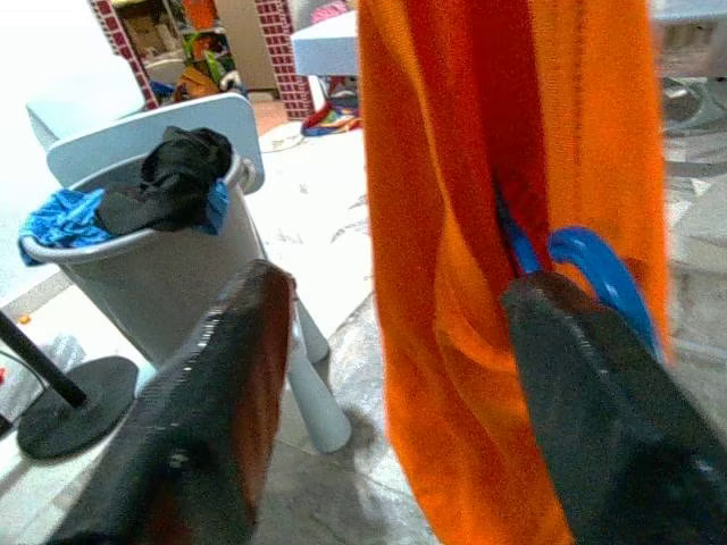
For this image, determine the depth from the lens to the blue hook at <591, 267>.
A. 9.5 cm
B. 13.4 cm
A
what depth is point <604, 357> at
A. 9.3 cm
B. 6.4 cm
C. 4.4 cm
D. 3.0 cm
B
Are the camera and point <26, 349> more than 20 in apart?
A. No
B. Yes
B
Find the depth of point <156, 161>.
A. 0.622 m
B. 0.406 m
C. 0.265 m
A
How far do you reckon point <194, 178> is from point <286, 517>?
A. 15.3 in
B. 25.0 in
B
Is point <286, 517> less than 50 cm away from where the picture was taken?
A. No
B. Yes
A
